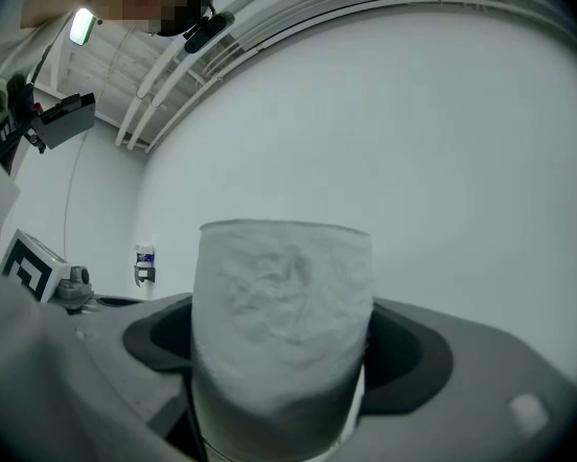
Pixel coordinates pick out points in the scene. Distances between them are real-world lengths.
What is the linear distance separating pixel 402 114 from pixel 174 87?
2470 mm

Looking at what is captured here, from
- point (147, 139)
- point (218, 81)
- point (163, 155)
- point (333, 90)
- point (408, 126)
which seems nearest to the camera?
point (408, 126)

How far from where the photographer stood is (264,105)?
2.099ft

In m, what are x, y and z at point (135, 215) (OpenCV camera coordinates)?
(-1.871, -0.150, 1.446)

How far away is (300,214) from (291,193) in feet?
0.252

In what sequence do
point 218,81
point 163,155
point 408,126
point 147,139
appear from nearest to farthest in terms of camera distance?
point 408,126, point 218,81, point 163,155, point 147,139

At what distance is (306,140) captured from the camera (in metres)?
0.482

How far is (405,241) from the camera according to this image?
0.314m

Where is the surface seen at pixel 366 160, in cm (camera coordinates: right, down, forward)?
(21.4, -18.8, 38.2)

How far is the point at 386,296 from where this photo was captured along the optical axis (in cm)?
31.3

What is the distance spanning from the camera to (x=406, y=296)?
294 millimetres

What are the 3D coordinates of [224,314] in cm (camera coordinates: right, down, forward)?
(-3.4, 4.5, 7.7)

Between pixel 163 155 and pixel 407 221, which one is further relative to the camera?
pixel 163 155

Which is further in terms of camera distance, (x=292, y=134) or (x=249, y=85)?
(x=249, y=85)

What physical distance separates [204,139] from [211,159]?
0.936 ft

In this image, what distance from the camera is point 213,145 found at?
2.536ft

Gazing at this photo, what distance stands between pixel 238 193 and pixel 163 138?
6.932 ft

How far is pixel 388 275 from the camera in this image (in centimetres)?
32.0

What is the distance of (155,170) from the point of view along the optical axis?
1.358 meters

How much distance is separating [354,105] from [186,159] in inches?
42.77

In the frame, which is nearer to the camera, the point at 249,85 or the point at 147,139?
the point at 249,85

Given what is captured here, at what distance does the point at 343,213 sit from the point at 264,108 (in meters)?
0.652

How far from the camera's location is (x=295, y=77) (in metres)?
0.589
